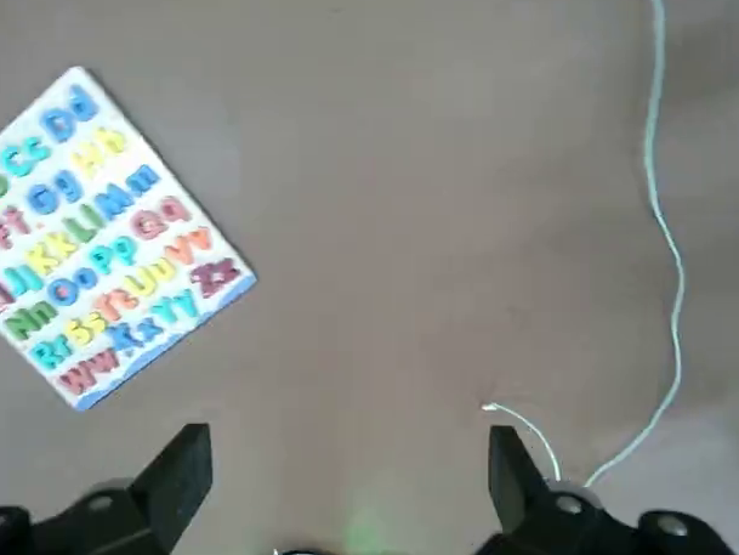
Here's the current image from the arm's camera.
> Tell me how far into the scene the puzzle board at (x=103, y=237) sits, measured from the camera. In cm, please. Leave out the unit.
55.5
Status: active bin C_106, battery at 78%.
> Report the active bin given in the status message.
C_106
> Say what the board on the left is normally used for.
It is normally used to help children learn the letters of the alphabet.
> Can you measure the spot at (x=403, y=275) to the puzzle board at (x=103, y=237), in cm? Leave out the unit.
35.6
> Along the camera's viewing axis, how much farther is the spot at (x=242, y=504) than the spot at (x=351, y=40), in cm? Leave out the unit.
14.7
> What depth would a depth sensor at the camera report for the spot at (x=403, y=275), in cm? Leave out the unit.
56.7
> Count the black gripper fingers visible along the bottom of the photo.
Two gripper fingers.
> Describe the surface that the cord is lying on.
A plain, smooth brownish-grey surface.
